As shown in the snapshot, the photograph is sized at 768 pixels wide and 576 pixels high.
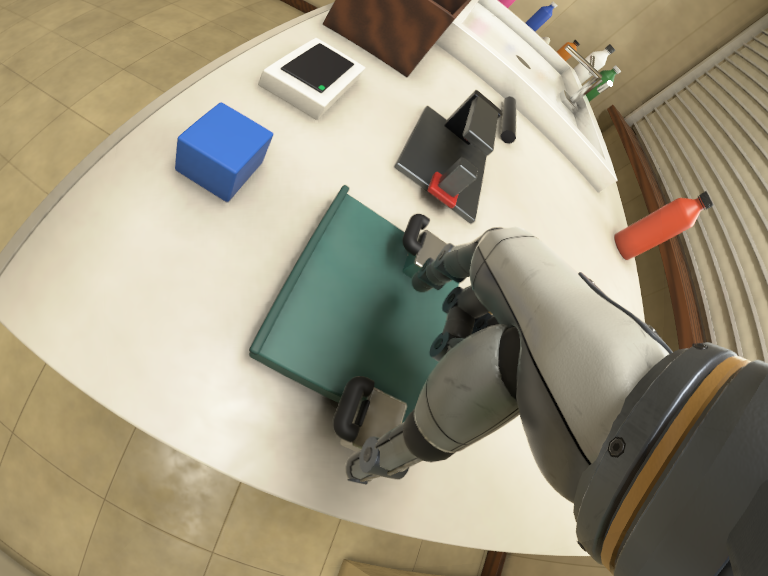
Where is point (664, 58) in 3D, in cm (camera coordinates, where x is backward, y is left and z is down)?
(-136.6, -170.1, -139.2)

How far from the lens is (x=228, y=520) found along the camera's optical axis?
77.9 centimetres

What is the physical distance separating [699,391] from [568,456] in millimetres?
31

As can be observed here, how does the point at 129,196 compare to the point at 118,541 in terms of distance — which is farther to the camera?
the point at 118,541

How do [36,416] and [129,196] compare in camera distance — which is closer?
[129,196]

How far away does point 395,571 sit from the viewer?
2.935 ft

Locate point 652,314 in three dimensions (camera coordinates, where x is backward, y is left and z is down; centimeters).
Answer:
(-111.9, -104.9, 10.4)

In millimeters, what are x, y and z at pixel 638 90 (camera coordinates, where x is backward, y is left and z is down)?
(-1613, -1613, -1251)

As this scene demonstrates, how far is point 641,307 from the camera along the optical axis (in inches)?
22.51

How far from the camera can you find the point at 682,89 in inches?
53.39

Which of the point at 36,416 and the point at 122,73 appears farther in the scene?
the point at 122,73

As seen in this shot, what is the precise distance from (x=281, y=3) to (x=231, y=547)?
2.863m

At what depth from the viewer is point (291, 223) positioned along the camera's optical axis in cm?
25.0

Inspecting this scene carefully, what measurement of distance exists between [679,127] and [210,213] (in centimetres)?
219.2

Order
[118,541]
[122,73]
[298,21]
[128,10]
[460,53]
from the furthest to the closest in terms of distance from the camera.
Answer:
[128,10], [122,73], [118,541], [460,53], [298,21]

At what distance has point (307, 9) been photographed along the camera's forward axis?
185.0 centimetres

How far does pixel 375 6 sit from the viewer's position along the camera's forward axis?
346 millimetres

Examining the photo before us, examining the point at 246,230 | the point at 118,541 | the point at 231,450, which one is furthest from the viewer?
the point at 118,541

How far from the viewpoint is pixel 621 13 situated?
1.290m

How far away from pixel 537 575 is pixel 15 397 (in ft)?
5.754

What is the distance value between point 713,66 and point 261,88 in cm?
245.3

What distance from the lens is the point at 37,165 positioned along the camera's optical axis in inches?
30.69

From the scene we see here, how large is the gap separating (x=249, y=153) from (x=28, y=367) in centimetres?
103.8
